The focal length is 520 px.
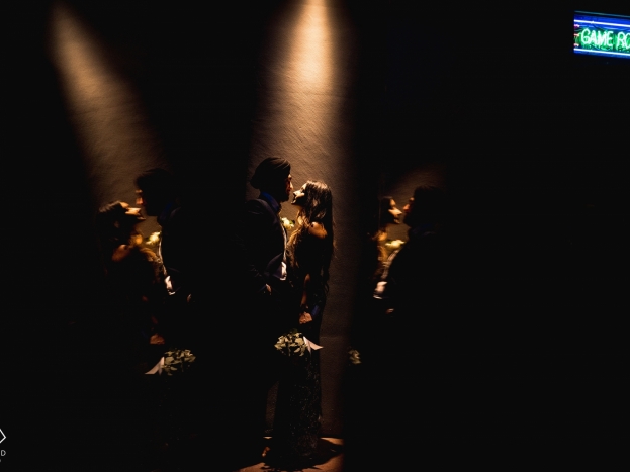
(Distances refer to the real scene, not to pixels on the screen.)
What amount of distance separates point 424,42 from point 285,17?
1.35 metres

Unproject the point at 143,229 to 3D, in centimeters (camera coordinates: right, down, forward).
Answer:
(-136, -5, 408)

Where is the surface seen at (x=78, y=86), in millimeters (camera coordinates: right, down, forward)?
(-1939, -1227, 4217)

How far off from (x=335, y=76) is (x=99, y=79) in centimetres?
202

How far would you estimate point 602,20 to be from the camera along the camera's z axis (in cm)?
597

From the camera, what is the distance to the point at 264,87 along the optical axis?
4549 millimetres

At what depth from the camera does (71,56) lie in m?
4.22

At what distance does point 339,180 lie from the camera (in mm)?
4751

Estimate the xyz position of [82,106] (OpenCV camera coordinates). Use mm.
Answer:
(-1909, -1063, 4225)

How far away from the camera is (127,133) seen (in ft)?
13.9

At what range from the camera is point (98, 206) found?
4253mm

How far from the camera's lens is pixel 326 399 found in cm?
488

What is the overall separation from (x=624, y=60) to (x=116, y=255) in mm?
5995

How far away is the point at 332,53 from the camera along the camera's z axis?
15.4 feet

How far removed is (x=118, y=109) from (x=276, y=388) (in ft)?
9.08

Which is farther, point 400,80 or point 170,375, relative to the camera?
point 400,80

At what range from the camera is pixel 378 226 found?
467cm

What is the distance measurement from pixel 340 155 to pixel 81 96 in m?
2.25

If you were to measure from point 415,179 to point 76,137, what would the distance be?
298cm

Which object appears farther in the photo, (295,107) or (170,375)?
(295,107)
